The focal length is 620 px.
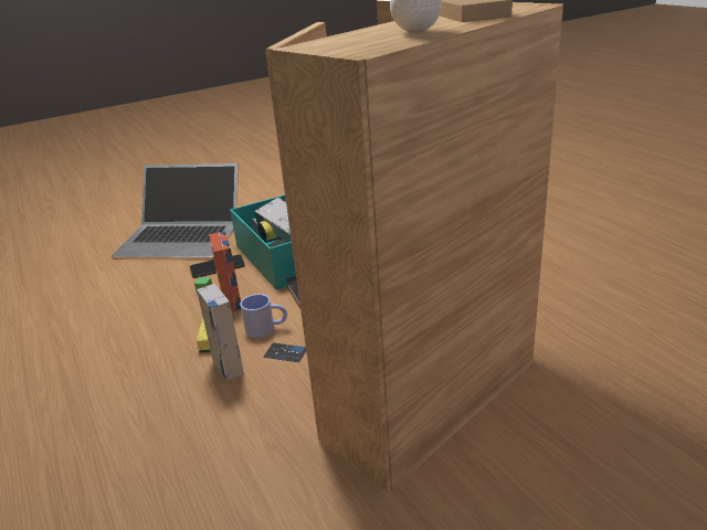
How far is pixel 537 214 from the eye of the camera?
3.554 feet

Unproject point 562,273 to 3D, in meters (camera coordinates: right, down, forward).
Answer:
(0.528, 0.021, 1.566)

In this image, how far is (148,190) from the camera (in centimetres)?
199.4

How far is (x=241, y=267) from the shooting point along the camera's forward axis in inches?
67.49

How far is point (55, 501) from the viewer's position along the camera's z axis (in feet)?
3.42

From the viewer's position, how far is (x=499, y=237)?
1014 mm

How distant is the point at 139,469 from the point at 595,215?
141.5 cm

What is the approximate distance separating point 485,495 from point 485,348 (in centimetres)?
24.5

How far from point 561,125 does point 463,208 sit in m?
1.90

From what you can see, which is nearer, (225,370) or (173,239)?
(225,370)

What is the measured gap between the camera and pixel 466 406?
111.4 centimetres

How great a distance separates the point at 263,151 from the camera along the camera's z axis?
101.68 inches

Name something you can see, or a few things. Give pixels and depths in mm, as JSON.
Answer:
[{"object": "box", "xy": [220, 331], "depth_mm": 1232}, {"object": "card", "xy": [285, 352], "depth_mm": 1358}, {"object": "mug", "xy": [260, 317], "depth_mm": 1393}]

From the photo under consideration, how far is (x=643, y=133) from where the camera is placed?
244.4 cm

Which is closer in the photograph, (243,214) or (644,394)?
(644,394)

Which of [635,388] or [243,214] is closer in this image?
[635,388]

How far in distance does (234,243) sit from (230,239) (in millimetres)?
37

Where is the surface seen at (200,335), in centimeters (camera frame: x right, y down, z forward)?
(-34.0, 15.6, 138.2)
